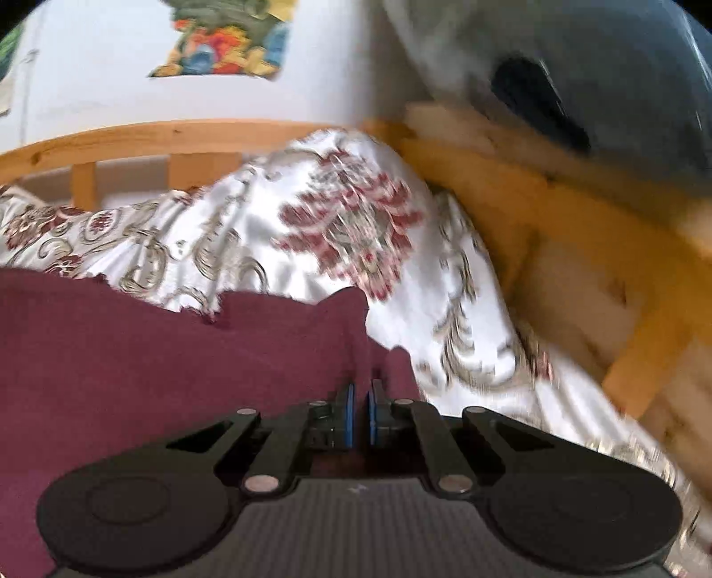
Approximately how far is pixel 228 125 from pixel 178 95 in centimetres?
14.0

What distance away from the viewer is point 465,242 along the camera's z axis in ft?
1.086

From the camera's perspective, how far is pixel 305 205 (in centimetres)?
33.3

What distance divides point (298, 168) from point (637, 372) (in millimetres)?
408

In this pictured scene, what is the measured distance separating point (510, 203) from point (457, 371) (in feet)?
0.597

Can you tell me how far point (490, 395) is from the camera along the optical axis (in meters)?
0.211

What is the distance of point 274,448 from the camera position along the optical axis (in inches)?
2.66

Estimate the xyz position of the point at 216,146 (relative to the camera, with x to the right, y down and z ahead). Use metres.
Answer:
(-0.225, -0.255, 0.438)

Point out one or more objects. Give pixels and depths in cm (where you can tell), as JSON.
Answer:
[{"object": "maroon garment", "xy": [156, 356]}, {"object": "floral satin bedspread", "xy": [347, 231], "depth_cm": 32.8}]

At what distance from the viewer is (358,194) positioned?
34.8 centimetres

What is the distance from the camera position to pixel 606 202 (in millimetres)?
198

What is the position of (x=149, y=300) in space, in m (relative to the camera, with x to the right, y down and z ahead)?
(-0.203, -0.009, 0.273)

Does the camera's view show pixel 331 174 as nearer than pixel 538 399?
No

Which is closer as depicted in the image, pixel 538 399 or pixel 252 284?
pixel 538 399

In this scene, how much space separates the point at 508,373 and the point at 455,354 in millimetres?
51

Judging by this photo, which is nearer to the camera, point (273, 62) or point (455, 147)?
point (455, 147)

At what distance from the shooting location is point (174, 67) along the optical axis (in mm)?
386

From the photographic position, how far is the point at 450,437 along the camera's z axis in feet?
0.240
